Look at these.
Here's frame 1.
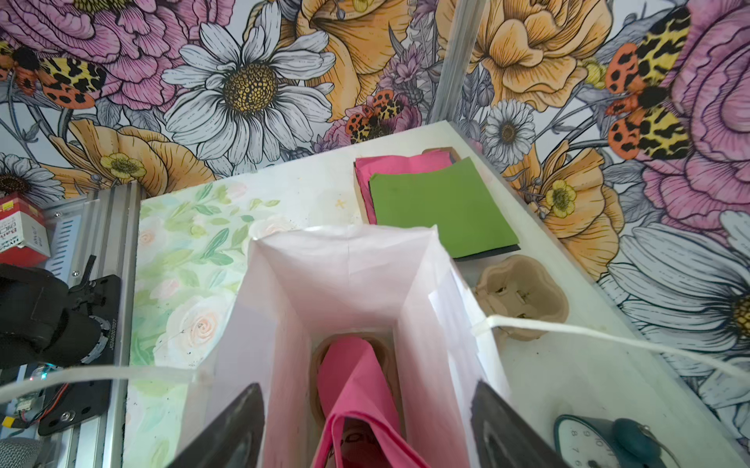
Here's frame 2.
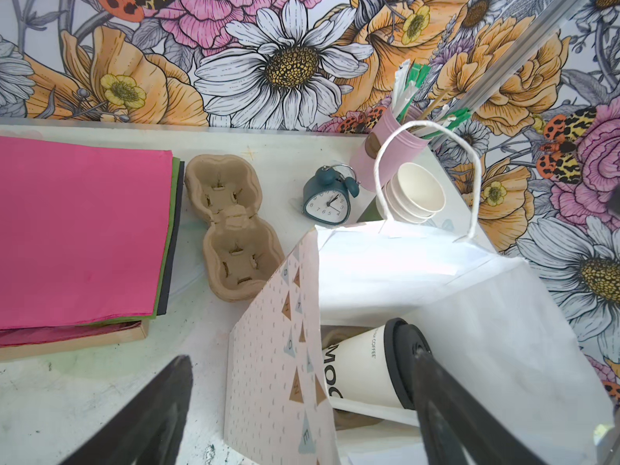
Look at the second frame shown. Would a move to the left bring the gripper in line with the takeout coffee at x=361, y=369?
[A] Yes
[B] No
[B]
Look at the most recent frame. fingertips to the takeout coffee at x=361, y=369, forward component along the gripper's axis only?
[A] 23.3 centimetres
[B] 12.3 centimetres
[B]
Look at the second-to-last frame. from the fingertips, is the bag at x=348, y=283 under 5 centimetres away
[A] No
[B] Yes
[A]
